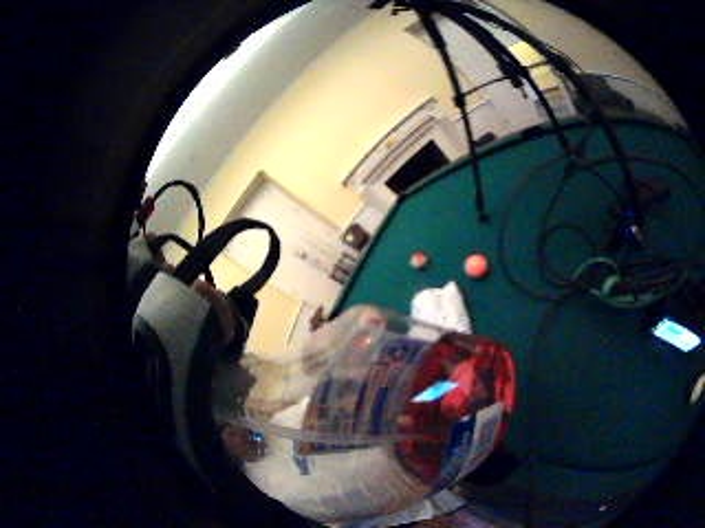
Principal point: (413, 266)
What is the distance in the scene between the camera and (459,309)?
401 millimetres

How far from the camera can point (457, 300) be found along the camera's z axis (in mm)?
422

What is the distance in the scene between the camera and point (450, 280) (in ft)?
1.70
